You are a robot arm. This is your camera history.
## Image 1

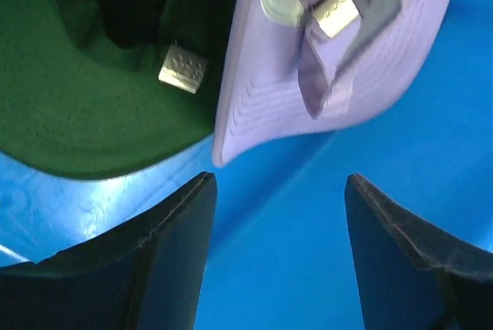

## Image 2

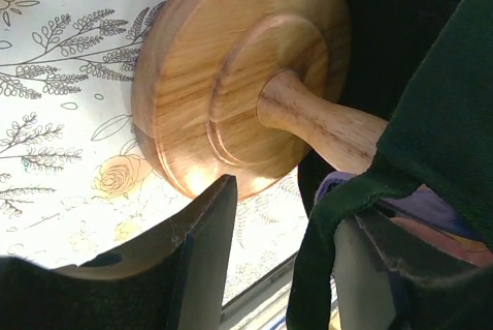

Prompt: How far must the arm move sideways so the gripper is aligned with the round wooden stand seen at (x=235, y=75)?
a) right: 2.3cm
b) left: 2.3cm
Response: b) left: 2.3cm

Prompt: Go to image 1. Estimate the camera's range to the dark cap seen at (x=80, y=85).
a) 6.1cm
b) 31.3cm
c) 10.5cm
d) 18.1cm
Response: d) 18.1cm

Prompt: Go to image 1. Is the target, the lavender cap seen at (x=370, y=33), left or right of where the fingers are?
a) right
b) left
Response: a) right

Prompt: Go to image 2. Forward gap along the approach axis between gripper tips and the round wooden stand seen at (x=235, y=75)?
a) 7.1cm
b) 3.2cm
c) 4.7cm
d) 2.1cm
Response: a) 7.1cm

